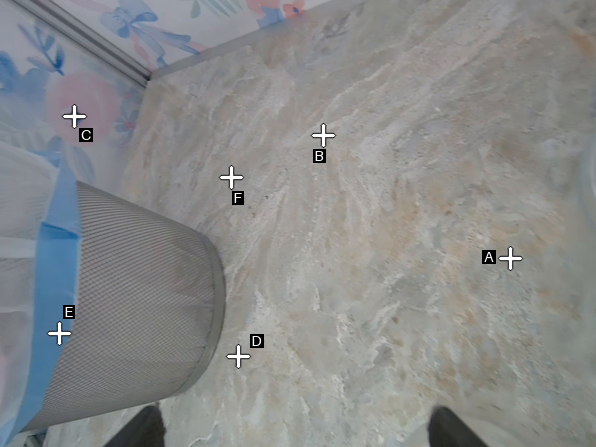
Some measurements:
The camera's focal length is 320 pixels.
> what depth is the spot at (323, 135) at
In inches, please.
14.7 inches
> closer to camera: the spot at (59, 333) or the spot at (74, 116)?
The spot at (59, 333)
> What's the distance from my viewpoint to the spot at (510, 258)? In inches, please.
9.2 inches
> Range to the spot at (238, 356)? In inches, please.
14.2 inches
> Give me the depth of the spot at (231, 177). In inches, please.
17.7 inches
